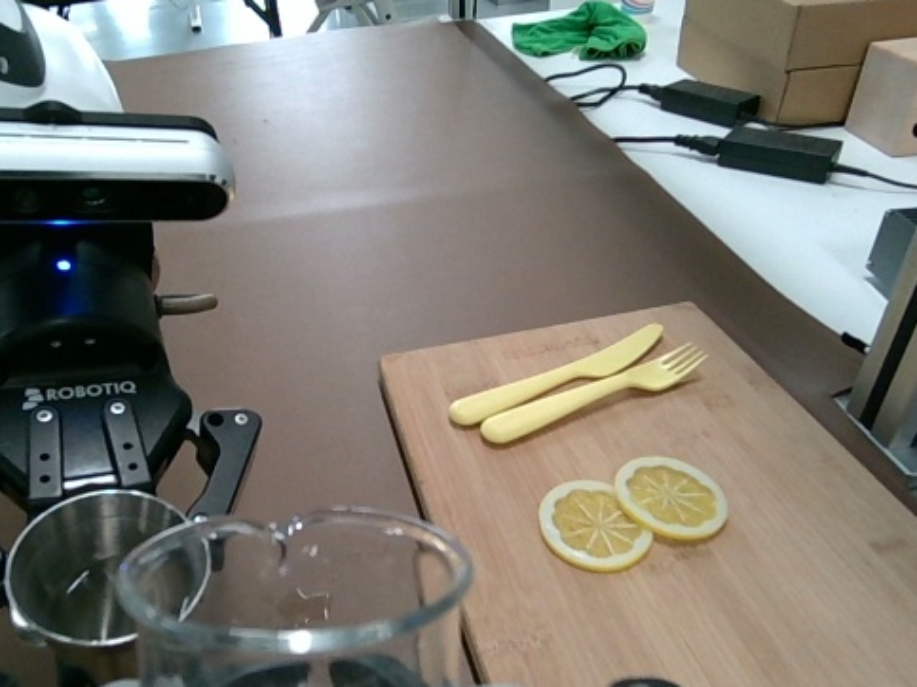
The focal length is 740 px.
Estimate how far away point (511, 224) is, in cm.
69.4
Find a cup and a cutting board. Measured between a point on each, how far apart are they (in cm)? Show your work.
Cup: at (300, 680), depth ≈ 10.1 cm
Cutting board: at (819, 623), depth ≈ 32.8 cm
Offset across the image ≈ 22.0 cm
Depth offset = 32.8 − 10.1 = 22.7 cm
Straight-line distance = √(offset across the image² + depth offset²) = √(22.0² + 22.7²) = 31.6 cm
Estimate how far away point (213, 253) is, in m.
0.700
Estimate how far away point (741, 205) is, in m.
0.697
